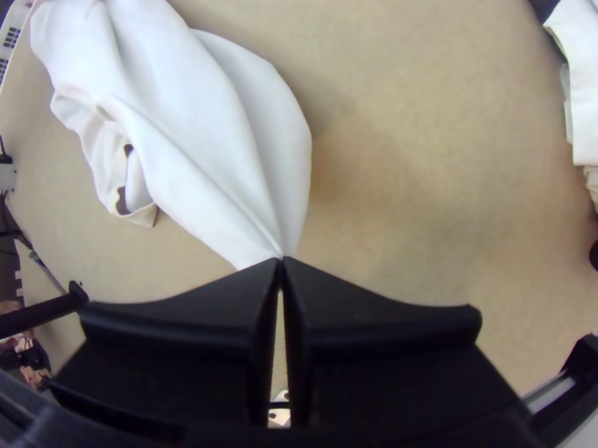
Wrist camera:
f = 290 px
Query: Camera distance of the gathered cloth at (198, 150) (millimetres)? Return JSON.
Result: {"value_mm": 132}
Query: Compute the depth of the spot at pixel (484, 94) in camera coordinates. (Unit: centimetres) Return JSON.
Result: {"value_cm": 16.9}
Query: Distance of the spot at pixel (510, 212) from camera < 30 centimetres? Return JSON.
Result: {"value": true}
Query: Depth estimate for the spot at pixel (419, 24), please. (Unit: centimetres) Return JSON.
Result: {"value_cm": 17.2}
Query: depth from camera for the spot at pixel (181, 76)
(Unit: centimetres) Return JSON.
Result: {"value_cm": 13.6}
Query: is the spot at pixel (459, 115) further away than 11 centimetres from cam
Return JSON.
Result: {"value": true}
